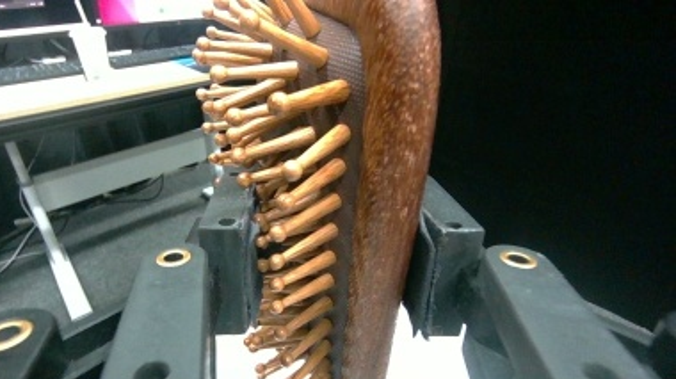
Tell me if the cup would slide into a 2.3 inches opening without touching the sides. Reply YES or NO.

NO

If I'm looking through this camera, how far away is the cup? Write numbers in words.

forty-one inches

